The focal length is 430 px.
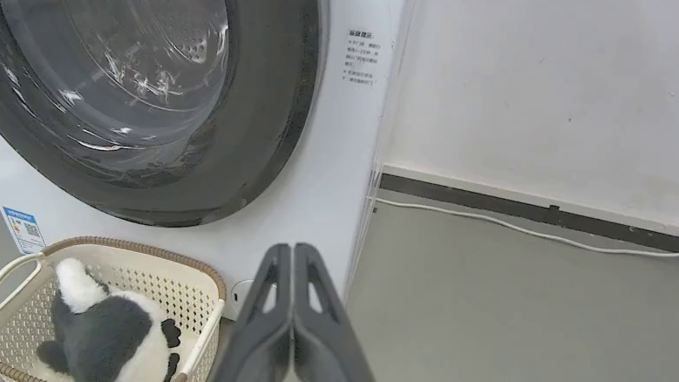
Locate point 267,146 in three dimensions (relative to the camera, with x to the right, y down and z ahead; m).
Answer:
(-0.073, -0.044, 0.426)

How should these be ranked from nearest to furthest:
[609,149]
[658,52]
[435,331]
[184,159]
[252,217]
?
[184,159] < [252,217] < [435,331] < [658,52] < [609,149]

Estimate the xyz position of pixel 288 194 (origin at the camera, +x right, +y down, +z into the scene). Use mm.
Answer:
(-61, 3, 506)

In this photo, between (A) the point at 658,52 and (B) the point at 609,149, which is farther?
(B) the point at 609,149

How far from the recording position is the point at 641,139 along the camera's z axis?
0.92m

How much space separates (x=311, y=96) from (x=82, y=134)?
1.076 ft

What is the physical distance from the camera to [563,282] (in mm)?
901

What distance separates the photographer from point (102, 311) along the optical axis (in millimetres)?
531

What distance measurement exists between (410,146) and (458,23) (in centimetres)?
27.2

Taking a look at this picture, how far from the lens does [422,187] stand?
1.07 m

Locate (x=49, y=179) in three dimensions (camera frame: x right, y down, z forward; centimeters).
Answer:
(-39.3, -1.9, 53.7)

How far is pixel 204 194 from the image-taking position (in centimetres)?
47.6

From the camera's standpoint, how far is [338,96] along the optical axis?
16.96 inches

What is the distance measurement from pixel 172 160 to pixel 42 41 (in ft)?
0.76

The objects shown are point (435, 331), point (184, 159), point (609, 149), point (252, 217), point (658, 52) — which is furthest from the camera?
point (609, 149)

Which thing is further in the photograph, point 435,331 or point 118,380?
point 435,331

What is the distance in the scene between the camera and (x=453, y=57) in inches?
35.85

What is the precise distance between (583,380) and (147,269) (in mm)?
715

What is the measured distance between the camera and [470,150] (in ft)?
3.29

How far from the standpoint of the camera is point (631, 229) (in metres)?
1.01

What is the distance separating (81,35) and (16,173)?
26.0 centimetres

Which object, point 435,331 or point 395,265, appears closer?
point 435,331

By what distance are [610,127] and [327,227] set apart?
2.294 feet
